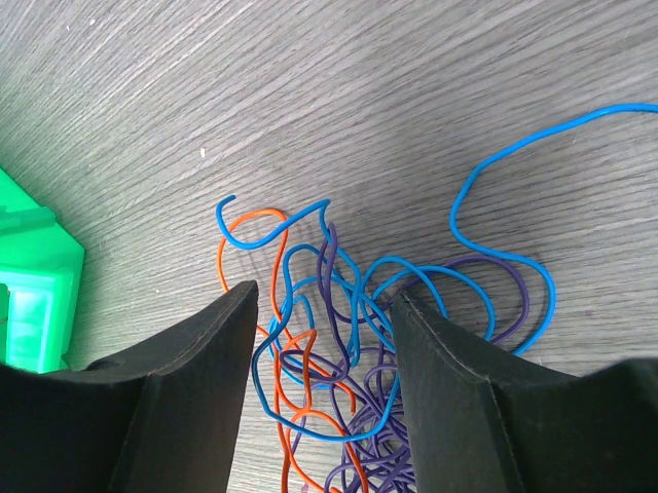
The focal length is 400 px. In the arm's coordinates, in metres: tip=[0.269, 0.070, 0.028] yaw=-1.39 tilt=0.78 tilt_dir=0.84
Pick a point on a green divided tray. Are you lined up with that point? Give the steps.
Green divided tray: at (42, 257)
Spot straight below the gripper: (340, 283)
Error right in the image ≈ -0.182 m
Error up in the image ≈ -0.012 m, after correcting for the viewing angle (in raw pixels, the point is above the landing spot)
Image right, in the arm's axes = (cos(yaw), sin(yaw)) = (cos(-1.39), sin(-1.39)) = (0.180, -0.984)
Image up, in the arm's axes = (-sin(yaw), cos(yaw)) = (0.984, 0.180)
Move = error right · image right + error up · image up = -0.182 · (0.180, -0.984) + (-0.012) · (0.984, 0.180) = (-0.045, 0.177) m
New position = tip + move = (0.269, 0.070) + (-0.045, 0.177) = (0.224, 0.247) m
Length of the move = √((-0.045)² + 0.177²) = 0.183 m
Lined up (within 0.02 m)? 0.183 ≥ 0.02, so no
